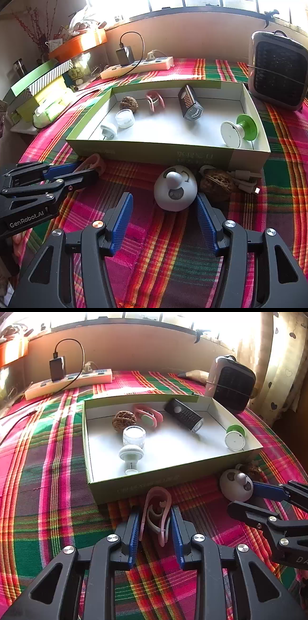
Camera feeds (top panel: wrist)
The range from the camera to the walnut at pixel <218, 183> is 11 cm.
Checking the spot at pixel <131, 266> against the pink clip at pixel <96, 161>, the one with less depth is the spot at pixel <131, 266>.
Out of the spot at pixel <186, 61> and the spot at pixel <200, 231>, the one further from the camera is the spot at pixel <186, 61>.
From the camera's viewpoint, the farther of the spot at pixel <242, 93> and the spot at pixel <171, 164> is the spot at pixel <242, 93>.
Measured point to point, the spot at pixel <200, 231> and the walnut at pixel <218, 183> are 4 cm apart.
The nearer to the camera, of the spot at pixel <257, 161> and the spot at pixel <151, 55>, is the spot at pixel <257, 161>.
